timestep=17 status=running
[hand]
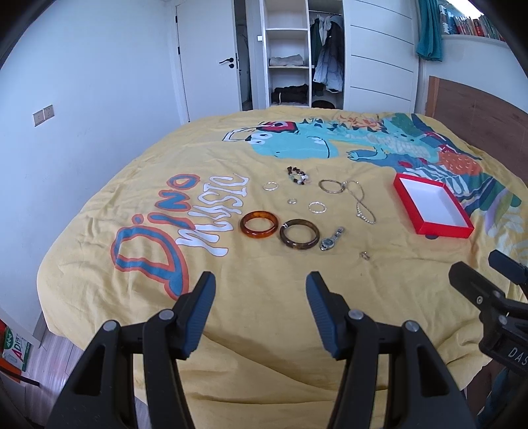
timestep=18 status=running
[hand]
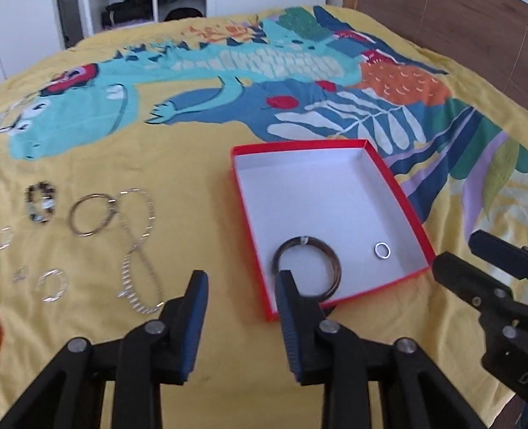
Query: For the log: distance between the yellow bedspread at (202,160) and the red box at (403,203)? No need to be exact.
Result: I'd say 27 cm.
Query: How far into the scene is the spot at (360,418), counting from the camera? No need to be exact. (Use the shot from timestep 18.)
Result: The depth is 4 cm.
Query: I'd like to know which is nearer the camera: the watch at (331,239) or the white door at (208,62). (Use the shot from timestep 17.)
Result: The nearer one is the watch.
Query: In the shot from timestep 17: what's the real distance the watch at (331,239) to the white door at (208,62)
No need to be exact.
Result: ~217 cm
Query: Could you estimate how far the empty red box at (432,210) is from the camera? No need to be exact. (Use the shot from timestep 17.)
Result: About 41 cm.
